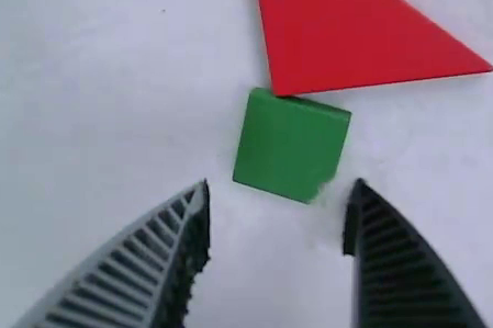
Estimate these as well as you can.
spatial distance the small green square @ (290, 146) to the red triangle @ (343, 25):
4.2 cm.
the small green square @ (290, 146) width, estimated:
3.3 cm.
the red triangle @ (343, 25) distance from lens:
15.2 cm.
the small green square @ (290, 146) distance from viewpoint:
16.3 cm.
